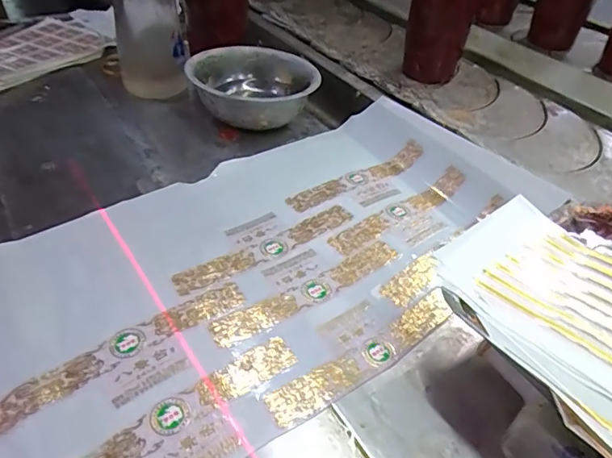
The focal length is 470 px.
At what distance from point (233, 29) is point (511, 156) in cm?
47.6

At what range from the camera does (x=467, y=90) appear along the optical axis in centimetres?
66.6

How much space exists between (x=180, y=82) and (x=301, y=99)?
0.178 meters

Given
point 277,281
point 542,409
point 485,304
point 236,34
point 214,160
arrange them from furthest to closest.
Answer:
point 236,34 → point 214,160 → point 277,281 → point 485,304 → point 542,409

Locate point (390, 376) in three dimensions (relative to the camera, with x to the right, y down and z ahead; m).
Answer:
(0.062, 0.108, 0.348)

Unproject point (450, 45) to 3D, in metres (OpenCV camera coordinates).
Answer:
(0.199, -0.253, 0.651)

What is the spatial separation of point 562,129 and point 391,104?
218 millimetres

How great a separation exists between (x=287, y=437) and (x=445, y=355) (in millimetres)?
140

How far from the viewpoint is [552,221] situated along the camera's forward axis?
1.242 ft

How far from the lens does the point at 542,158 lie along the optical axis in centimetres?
54.3

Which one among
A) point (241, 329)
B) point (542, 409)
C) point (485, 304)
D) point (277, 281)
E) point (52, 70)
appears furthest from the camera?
point (52, 70)

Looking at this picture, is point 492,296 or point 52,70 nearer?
point 492,296

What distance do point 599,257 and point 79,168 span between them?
1.570 feet

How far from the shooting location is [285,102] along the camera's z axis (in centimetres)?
53.3

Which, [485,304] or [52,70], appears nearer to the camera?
[485,304]

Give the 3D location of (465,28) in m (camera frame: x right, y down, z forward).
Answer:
(0.216, -0.272, 0.641)

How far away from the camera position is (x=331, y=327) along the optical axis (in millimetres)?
373

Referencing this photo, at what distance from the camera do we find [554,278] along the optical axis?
0.342 m

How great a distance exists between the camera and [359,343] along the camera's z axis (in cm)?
36.7

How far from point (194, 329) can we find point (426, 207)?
276 millimetres

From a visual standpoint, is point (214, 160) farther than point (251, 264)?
Yes

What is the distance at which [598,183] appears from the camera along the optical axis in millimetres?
512

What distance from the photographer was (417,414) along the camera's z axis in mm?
328
